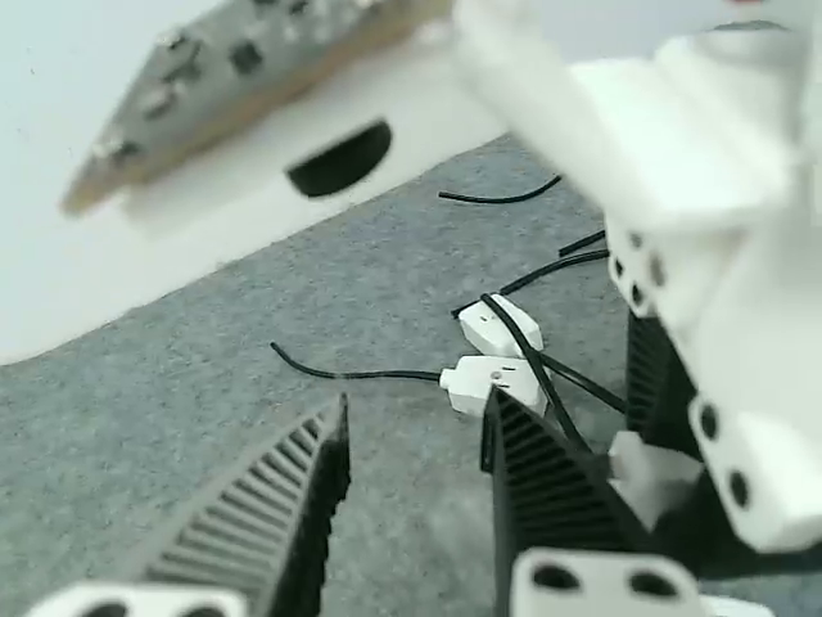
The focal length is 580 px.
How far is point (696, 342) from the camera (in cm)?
7.9
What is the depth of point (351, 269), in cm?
44.6
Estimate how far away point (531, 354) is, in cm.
30.2
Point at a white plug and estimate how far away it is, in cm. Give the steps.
Pixel: (469, 382)
Edge pixels: (441, 386), (538, 386)
Size in the image = 538 - 441 = 97 px
Physical size ~ 5.4 cm
Distance = focal length * physical size / size in the image = 580 * 5.4 / 97 = 32.3 cm
